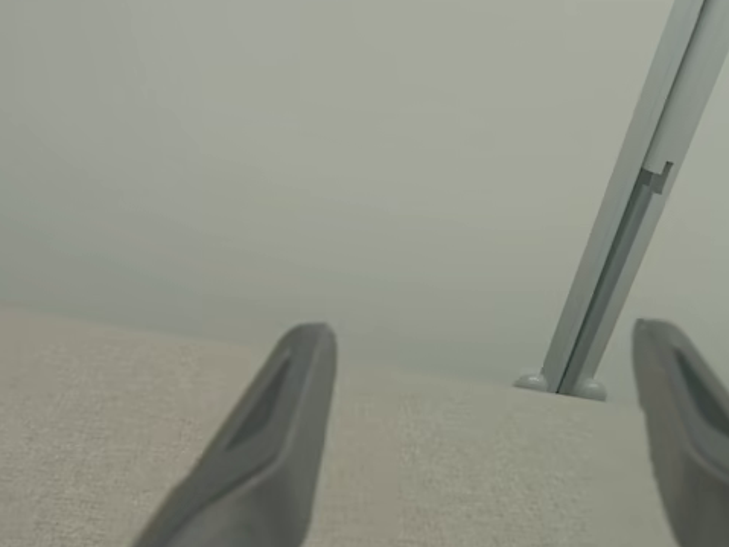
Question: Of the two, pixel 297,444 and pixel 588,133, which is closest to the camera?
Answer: pixel 297,444

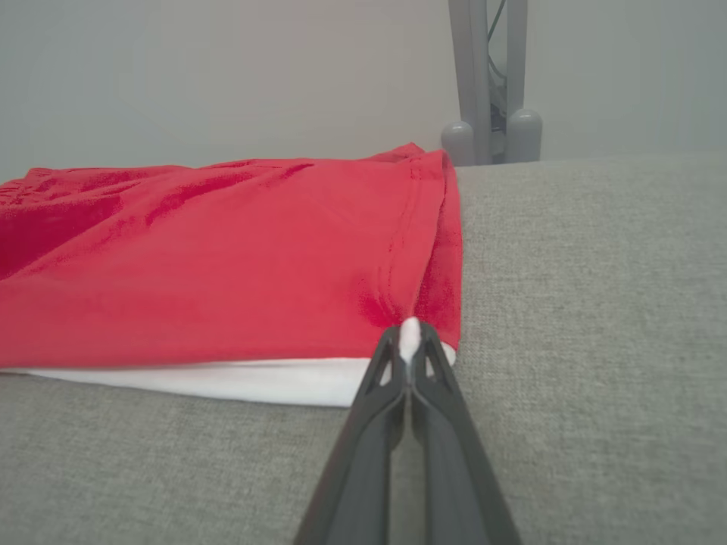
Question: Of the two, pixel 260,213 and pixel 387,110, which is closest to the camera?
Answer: pixel 260,213

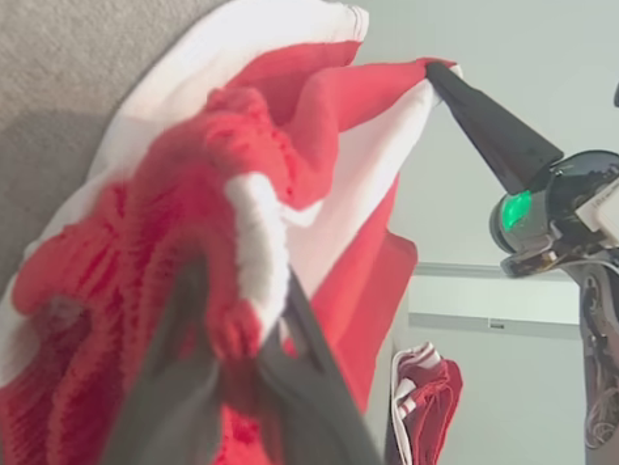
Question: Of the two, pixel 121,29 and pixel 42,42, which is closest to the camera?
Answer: pixel 42,42

